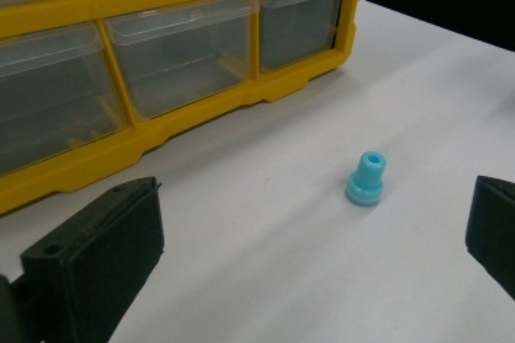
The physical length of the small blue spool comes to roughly 4.0 centimeters.
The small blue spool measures 2.3 centimeters across.
